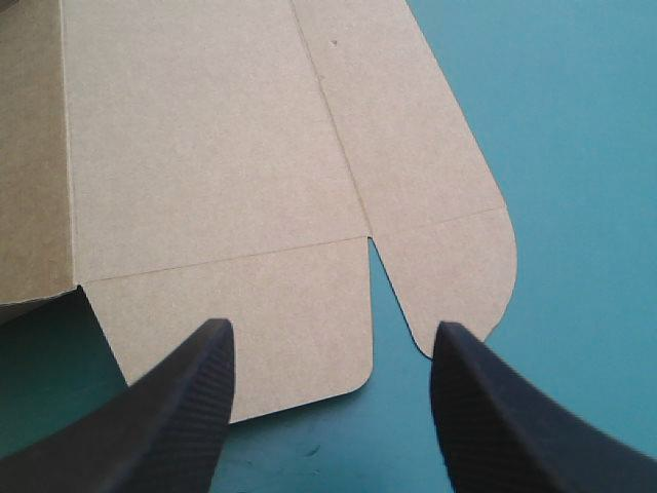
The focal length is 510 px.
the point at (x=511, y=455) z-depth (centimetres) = 7.6
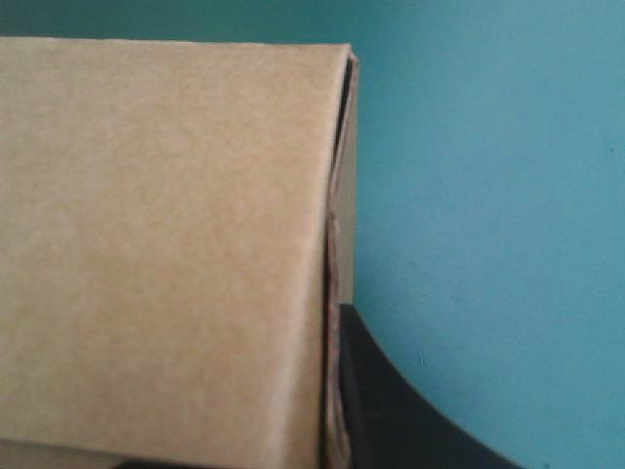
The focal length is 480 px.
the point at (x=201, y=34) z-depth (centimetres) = 34.0
